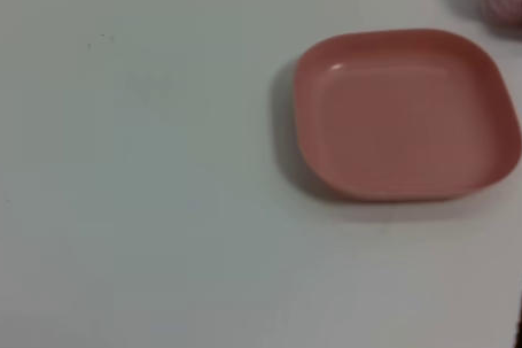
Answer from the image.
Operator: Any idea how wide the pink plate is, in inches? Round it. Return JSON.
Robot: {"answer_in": 5}
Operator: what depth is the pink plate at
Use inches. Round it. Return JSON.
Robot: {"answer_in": 18}
